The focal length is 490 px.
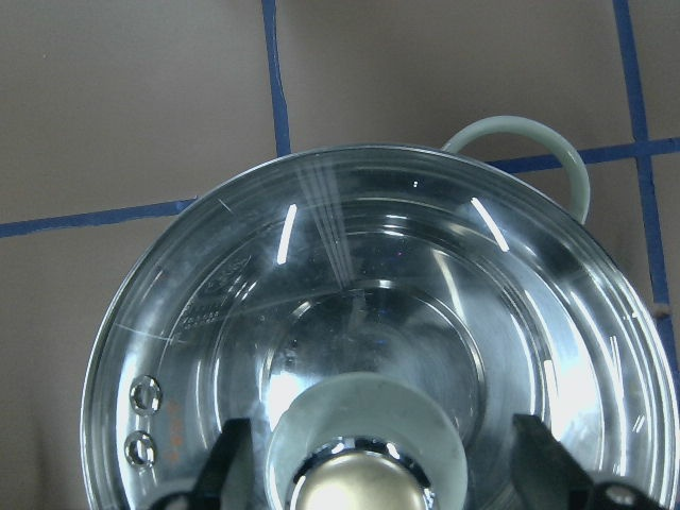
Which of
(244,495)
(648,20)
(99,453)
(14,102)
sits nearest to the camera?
(244,495)

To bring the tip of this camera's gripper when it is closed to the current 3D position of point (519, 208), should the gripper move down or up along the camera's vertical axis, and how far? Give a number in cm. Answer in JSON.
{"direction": "up", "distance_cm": 7.8}

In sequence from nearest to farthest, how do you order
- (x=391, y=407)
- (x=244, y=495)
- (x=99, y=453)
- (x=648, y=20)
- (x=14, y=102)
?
(x=244, y=495) → (x=391, y=407) → (x=99, y=453) → (x=648, y=20) → (x=14, y=102)

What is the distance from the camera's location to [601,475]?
0.21 m

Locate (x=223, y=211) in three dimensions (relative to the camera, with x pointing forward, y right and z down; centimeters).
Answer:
(21.5, -5.4, -1.7)

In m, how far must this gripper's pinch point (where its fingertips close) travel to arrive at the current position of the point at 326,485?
0.03

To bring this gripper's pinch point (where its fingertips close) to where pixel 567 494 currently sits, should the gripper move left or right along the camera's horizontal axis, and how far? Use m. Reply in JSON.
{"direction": "right", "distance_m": 0.039}

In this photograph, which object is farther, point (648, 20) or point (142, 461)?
point (648, 20)

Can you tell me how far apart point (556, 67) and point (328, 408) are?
0.951 feet

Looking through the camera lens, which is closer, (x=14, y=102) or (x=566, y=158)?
(x=566, y=158)

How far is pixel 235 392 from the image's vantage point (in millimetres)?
264

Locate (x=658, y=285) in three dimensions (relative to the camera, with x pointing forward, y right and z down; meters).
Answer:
(0.324, 0.206, 0.022)

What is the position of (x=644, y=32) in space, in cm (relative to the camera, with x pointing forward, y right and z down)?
(33.0, 20.2, -14.9)

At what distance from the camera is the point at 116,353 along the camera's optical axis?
211 millimetres

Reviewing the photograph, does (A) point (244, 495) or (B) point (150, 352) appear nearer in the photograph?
(A) point (244, 495)

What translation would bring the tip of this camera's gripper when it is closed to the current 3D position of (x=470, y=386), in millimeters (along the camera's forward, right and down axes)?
(112, 58, 14)

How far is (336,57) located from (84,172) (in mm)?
199

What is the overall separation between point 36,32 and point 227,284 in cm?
27.5

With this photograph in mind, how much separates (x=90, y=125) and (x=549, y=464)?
0.36 m

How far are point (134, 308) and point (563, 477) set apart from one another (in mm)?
175

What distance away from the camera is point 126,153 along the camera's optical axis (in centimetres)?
35.3

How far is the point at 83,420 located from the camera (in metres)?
0.21

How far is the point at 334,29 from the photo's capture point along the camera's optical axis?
34.6cm

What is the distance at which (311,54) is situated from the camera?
0.35 meters

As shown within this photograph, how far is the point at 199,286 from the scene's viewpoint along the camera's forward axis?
23.0 centimetres

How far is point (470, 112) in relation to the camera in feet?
1.10

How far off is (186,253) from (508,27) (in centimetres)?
26.8
